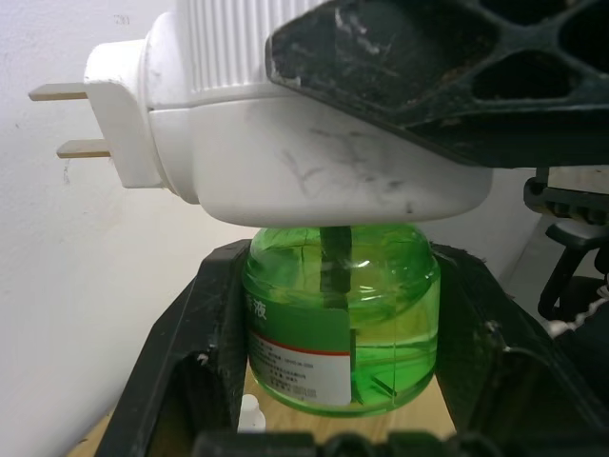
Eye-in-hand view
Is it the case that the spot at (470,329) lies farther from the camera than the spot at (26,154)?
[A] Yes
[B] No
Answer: B
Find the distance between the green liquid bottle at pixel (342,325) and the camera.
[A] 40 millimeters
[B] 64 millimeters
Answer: B
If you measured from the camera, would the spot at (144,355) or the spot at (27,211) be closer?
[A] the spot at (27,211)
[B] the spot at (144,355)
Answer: B
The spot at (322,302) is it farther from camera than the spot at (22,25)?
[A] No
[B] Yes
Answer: A
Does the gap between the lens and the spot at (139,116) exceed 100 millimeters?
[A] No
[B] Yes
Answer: A
